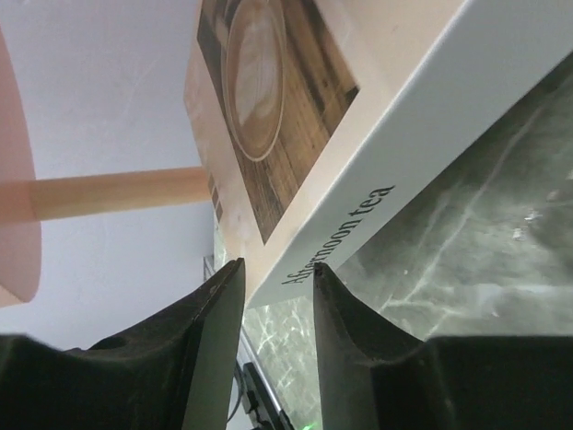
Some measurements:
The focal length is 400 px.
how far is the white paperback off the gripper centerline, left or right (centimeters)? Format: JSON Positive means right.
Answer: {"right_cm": 2.0}
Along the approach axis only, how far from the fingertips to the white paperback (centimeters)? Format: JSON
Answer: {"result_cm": 1.4}
